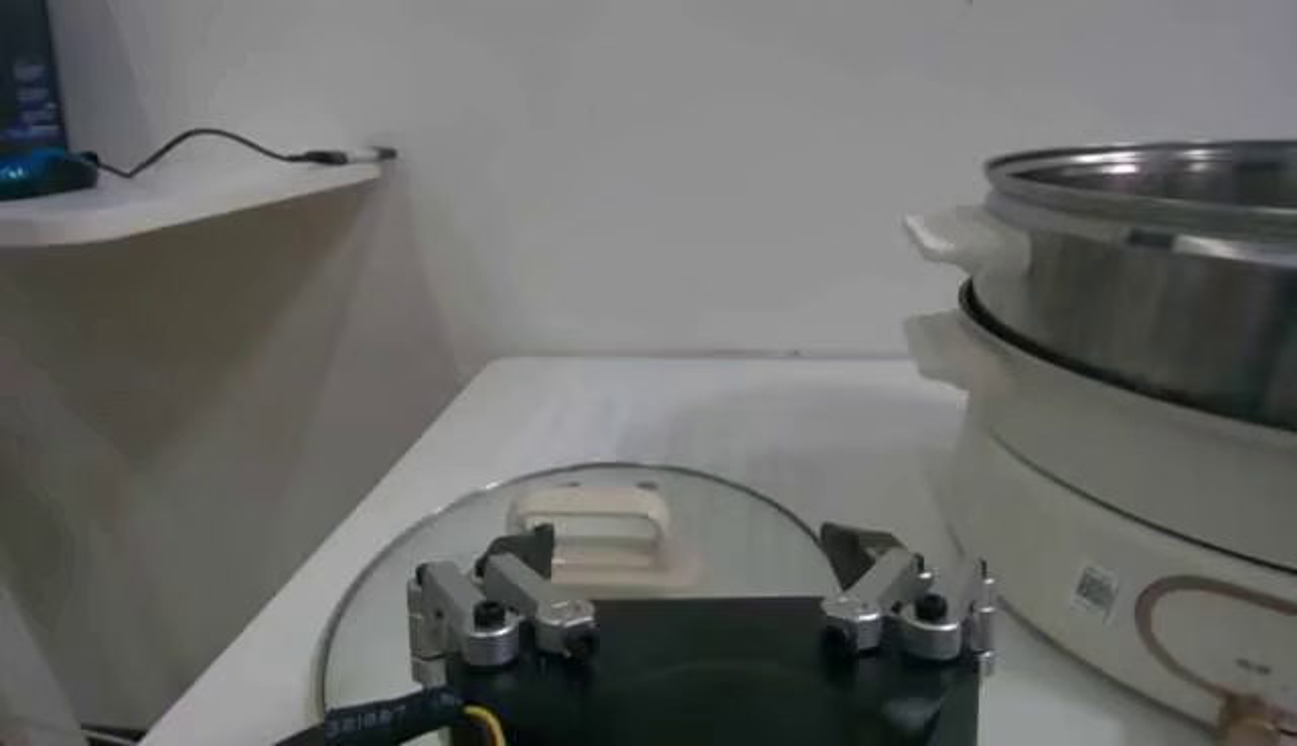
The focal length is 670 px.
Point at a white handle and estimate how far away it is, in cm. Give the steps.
Location: (965, 240)
Edge pixels: (910, 240), (1028, 240)
Size in the image = 1028 - 910 = 118 px
Actual size ≈ 5.2 cm
Depth = focal length × actual size / size in the image = 670 × 5.2 / 118 = 29.5 cm
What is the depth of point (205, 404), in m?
0.841
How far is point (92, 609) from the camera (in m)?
1.049
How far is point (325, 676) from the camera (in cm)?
33.8
